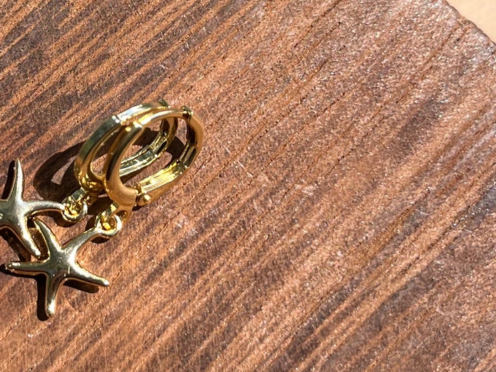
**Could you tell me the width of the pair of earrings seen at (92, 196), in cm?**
1.4 cm

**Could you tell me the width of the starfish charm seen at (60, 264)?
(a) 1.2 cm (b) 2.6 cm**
(a)

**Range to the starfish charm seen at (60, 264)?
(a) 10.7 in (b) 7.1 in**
(b)

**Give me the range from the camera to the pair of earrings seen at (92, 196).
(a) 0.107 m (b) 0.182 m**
(b)

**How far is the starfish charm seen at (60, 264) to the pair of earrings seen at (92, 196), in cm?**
0.9 cm

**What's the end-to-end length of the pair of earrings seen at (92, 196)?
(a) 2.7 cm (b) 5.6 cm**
(a)

